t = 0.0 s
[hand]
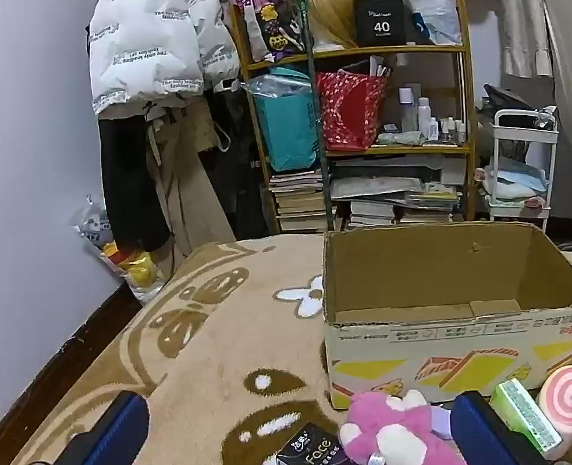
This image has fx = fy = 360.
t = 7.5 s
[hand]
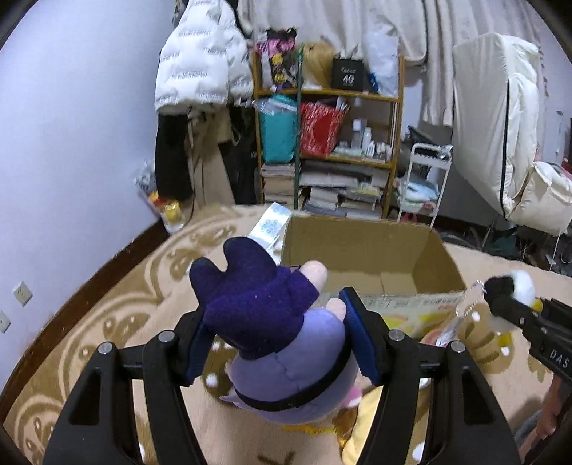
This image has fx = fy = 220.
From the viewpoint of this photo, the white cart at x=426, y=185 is 90 cm away.
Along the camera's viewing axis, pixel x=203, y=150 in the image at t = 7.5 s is 101 cm out.
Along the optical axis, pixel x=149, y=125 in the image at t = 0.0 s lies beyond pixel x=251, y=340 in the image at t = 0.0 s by 61 cm.
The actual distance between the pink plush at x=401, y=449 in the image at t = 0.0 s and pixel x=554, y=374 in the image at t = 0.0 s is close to 16 cm.
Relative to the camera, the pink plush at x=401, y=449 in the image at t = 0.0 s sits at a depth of 22 cm.
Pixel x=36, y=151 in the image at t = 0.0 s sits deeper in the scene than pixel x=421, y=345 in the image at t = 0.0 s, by 71 cm.
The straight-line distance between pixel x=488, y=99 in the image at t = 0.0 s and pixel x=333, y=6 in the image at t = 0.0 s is 53 cm.
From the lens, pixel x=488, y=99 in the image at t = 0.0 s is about 82 cm away.
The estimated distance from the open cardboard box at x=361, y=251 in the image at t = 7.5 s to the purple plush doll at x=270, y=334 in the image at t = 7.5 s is 31 cm.
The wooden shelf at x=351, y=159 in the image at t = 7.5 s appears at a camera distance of 100 cm.
